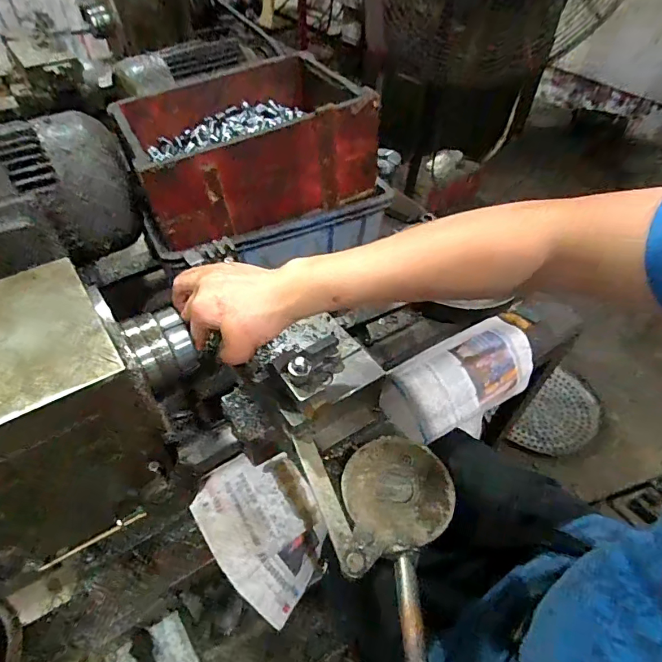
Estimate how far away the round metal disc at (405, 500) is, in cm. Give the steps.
Opposite edges: (397, 435), (397, 551)
Physical span ≈ 10.5 cm
Span in the image = 551 - 435 = 116 px
Focal length ≈ 450 px
Depth = focal length · physical span / span in the image = 450 · 10.5 / 116 = 40.7 cm
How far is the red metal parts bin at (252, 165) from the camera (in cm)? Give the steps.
Opposite edges: (132, 169), (379, 98)
Physical span ≈ 40.7 cm
Span in the image = √((379 - 132)² + (169 - 98)²) = 257 px
Depth = focal length · physical span / span in the image = 450 · 40.7 / 257 = 71.3 cm
